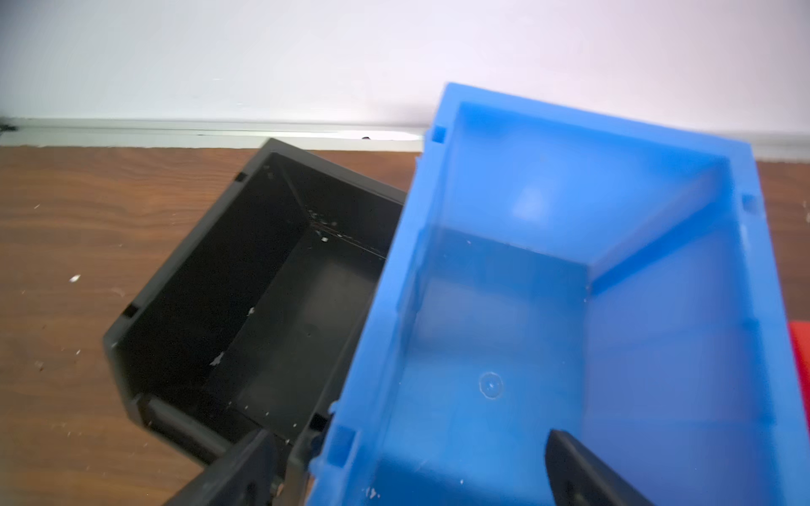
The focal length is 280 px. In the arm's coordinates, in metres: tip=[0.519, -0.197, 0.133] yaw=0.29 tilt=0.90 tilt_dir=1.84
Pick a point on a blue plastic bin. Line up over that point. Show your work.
Blue plastic bin: pixel (578, 301)
Where the gripper would land: (401, 426)
Error right in the picture ≈ 0.141 m
Error up in the picture ≈ 0.083 m
Picture right, in the arm's axes = (cos(yaw), sin(yaw)) = (cos(0.29), sin(0.29)) = (0.958, 0.286)
Picture up, in the arm's axes = (-sin(yaw), cos(yaw)) = (-0.286, 0.958)
Move = error right × picture right + error up × picture up = 0.141 × (0.958, 0.286) + 0.083 × (-0.286, 0.958) = (0.111, 0.120) m
Goal = tip + move = (0.519, -0.197) + (0.111, 0.120) = (0.630, -0.077) m
Distance to move = √(0.111² + 0.120²) = 0.163 m
Lined up already (within 0.02 m)? 0.163 ≥ 0.02, so no
